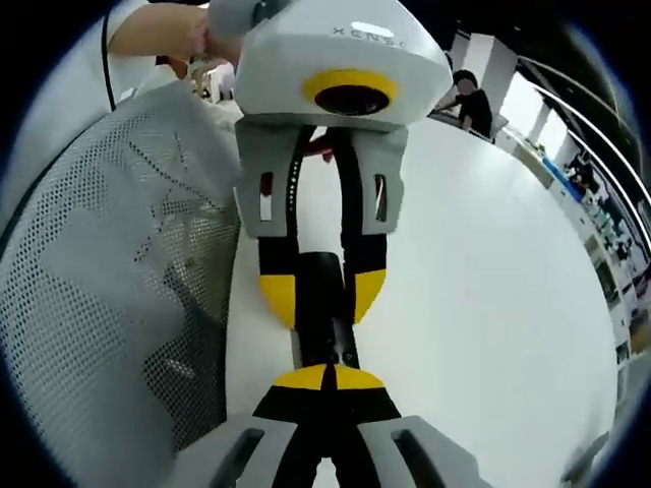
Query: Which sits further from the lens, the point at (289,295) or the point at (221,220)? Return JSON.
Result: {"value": "point at (221,220)"}
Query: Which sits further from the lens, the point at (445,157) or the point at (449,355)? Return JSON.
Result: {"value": "point at (445,157)"}
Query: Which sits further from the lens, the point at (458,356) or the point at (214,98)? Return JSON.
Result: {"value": "point at (214,98)"}
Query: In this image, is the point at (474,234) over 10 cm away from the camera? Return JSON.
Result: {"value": true}
